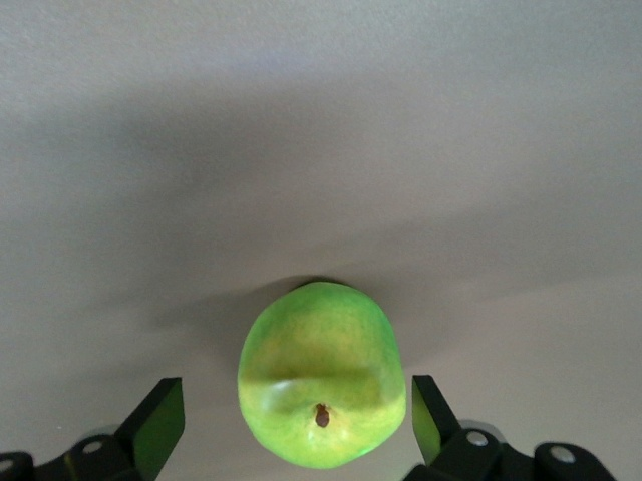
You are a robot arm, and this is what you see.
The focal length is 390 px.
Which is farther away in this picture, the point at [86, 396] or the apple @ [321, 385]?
The point at [86, 396].
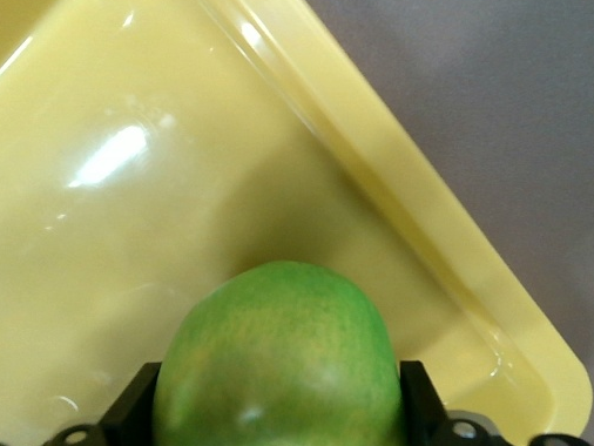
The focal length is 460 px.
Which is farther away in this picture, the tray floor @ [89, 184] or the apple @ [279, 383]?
The tray floor.
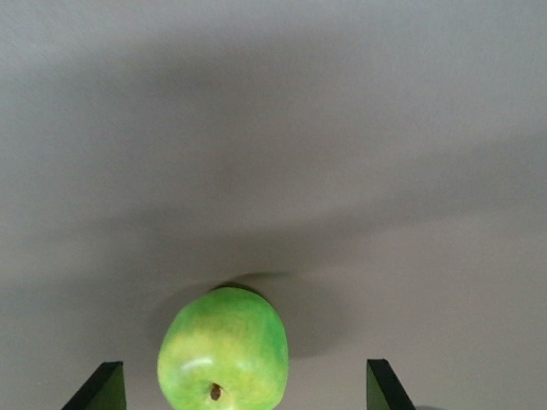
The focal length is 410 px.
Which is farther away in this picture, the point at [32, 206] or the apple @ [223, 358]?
The point at [32, 206].
